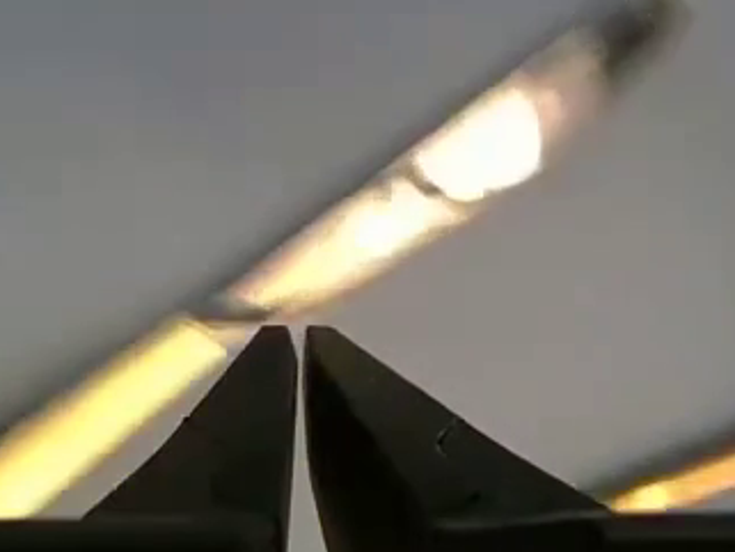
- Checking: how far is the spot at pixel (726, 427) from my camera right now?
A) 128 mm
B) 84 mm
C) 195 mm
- C)
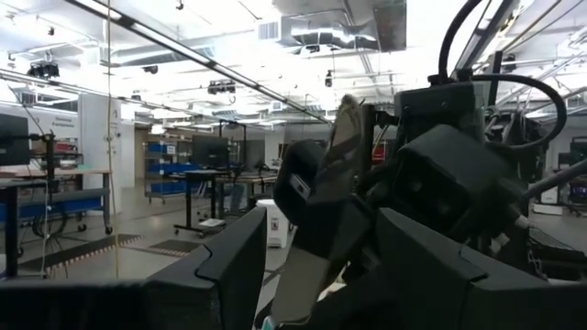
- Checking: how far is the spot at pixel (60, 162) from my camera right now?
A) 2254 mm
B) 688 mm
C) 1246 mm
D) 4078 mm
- D)
